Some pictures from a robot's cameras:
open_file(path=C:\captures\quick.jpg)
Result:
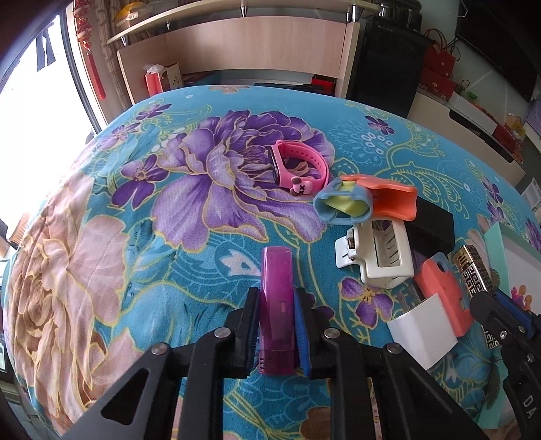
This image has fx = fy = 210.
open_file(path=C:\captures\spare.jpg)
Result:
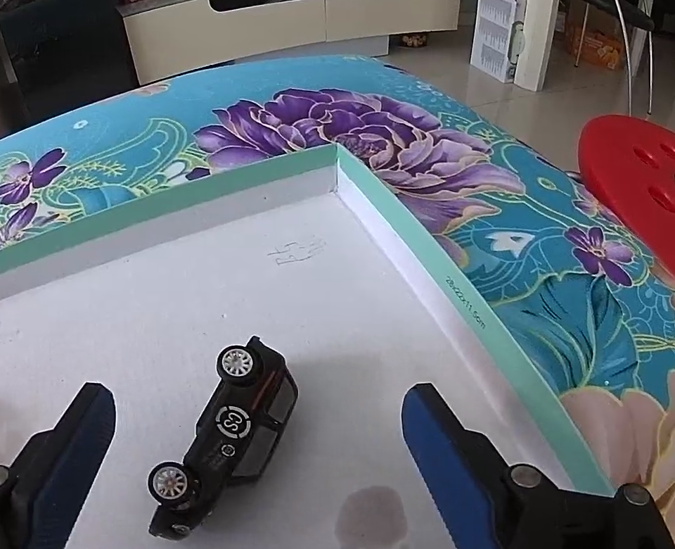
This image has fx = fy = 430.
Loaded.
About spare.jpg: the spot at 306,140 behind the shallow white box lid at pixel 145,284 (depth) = 0.086 m
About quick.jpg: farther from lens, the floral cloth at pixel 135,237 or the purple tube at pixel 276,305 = the floral cloth
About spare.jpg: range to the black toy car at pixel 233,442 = 0.116 m
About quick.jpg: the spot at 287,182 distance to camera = 0.166 m
